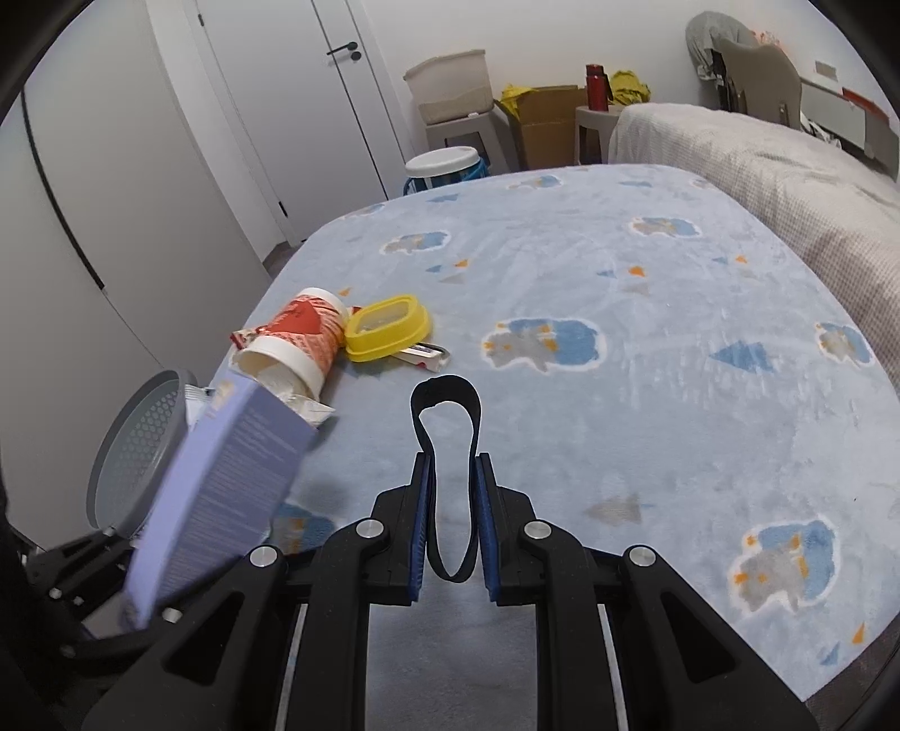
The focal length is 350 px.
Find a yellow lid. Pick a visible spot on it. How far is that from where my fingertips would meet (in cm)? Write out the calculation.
Where the fingertips would meet: at (453, 471), depth ≈ 12.9 cm
Yellow lid: at (386, 328), depth ≈ 24.7 cm
Forward = object depth - fingertip depth = 24.7 - 12.9 = 11.8 cm
Right of the fingertips ≈ -4.8 cm
Down from the fingertips ≈ -7.1 cm
Total distance = √(forward² + right² + down²) = √(11.8² + (-4.8)² + (-7.1)²) = 14.6 cm
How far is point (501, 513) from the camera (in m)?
0.087
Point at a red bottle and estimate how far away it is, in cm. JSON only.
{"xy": [598, 102], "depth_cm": 83.6}
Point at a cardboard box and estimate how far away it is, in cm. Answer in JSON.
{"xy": [545, 125], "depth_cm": 110.1}
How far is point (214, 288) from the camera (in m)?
0.778
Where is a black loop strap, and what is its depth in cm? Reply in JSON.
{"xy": [432, 392], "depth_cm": 13.1}
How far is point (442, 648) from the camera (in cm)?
12.7
